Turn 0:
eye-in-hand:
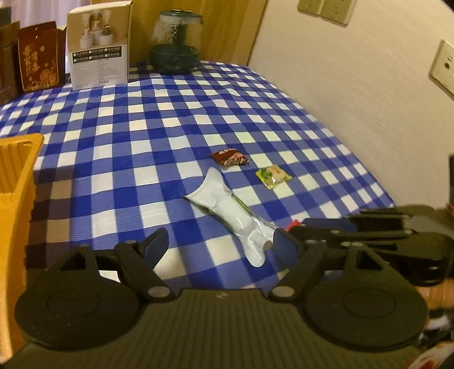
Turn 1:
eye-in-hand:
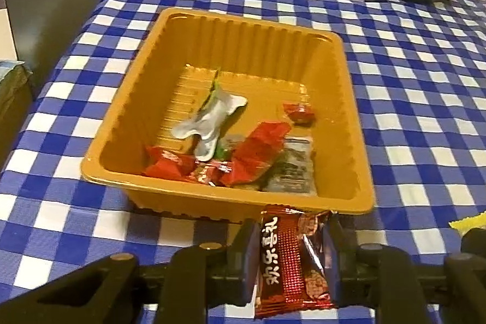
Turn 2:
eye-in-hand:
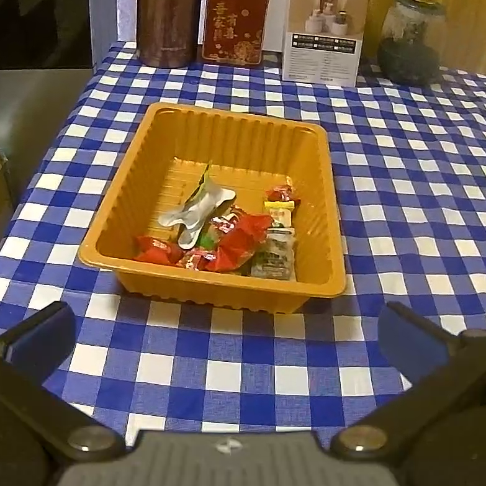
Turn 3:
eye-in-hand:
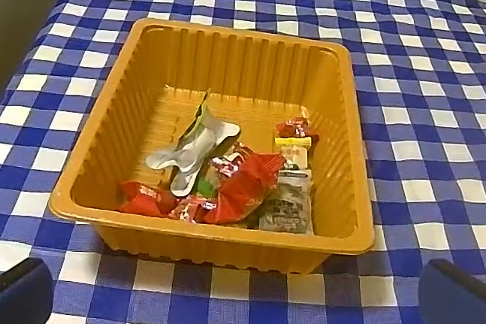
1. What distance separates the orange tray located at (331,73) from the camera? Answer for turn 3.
The orange tray located at (331,73) sits 54.3cm from the camera.
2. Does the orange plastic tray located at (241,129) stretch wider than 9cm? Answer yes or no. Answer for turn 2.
Yes
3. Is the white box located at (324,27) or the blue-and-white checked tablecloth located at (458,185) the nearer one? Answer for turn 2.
Measured from the camera, the closer of the white box located at (324,27) and the blue-and-white checked tablecloth located at (458,185) is the blue-and-white checked tablecloth.
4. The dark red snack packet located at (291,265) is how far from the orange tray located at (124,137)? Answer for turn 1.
The distance from the orange tray located at (124,137) to the dark red snack packet located at (291,265) is 23.1cm.
